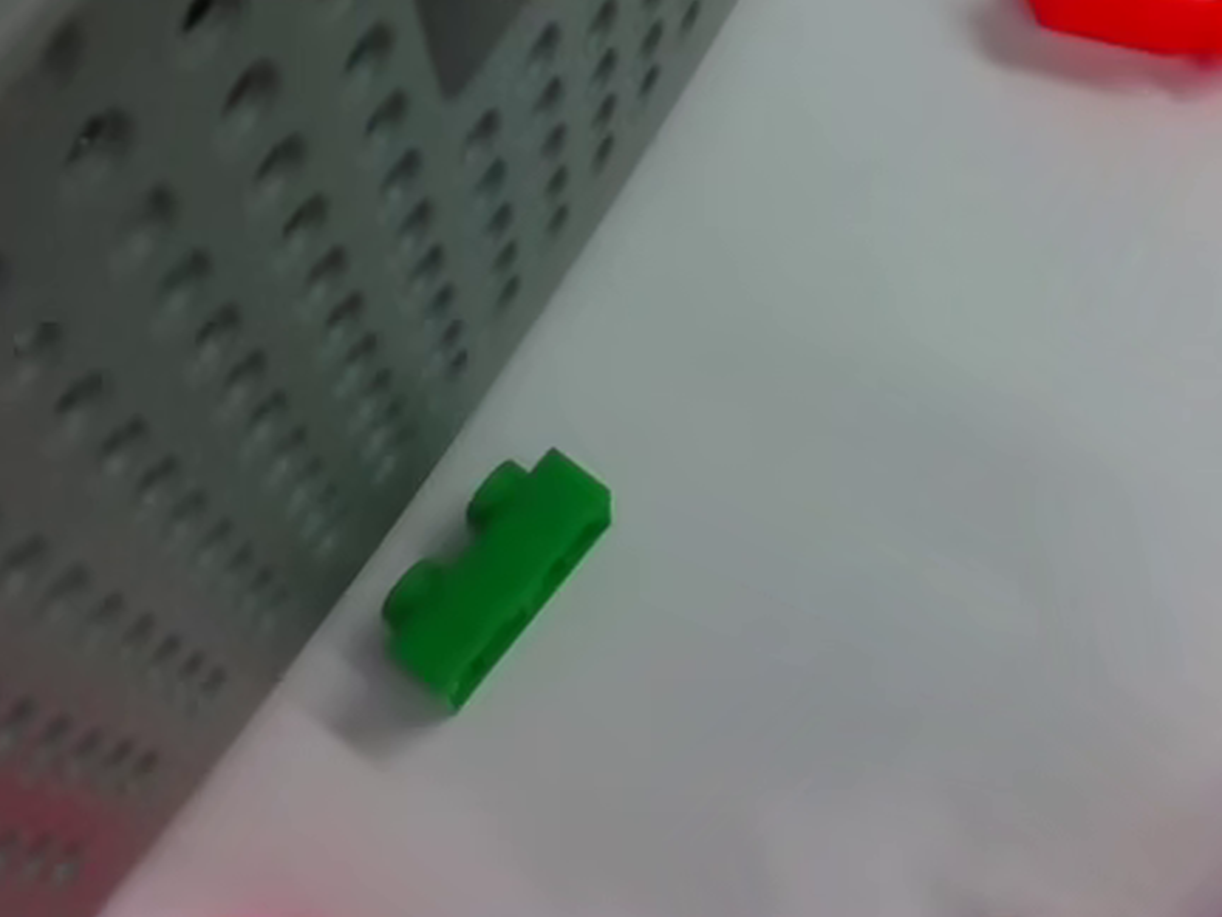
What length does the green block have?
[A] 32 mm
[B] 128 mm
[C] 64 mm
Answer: A
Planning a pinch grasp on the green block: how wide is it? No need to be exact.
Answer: 13 mm
